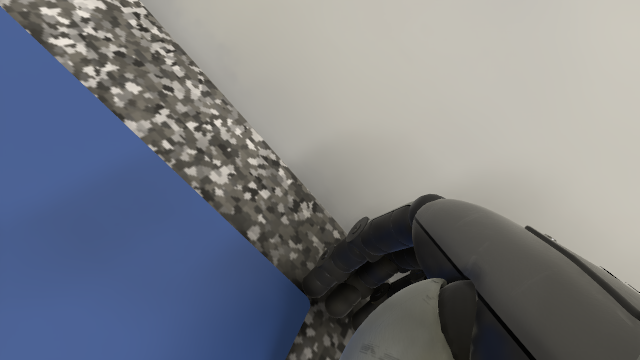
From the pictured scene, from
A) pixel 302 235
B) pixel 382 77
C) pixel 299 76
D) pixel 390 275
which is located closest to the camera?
pixel 390 275

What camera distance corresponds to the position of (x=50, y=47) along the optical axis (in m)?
0.154

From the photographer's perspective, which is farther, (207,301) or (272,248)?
(272,248)

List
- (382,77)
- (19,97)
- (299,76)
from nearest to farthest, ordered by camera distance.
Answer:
(19,97), (382,77), (299,76)

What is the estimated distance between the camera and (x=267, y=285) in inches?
5.80

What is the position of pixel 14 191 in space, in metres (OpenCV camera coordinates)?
(-0.087, 0.003, 0.108)

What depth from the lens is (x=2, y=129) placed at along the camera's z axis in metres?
0.115

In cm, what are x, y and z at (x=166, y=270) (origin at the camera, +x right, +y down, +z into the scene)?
(-5.1, 3.0, 12.5)

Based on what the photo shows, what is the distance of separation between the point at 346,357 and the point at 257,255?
3.05 inches

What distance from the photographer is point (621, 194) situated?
0.681 ft

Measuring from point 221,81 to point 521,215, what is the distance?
0.221 metres

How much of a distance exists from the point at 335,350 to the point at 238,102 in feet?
0.607

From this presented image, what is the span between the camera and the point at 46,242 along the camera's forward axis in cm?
10.7

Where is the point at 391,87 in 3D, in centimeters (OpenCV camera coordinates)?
(4.3, -5.6, 23.0)

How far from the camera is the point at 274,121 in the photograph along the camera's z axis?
0.273 m

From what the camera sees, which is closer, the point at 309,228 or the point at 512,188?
the point at 309,228

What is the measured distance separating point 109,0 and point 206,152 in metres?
0.094

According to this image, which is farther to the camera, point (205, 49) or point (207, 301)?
point (205, 49)

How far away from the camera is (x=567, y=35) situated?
0.185 meters

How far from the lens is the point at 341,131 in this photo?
0.841 ft

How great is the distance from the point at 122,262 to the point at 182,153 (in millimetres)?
65

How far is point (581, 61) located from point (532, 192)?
0.076 metres

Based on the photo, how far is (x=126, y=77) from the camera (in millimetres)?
172
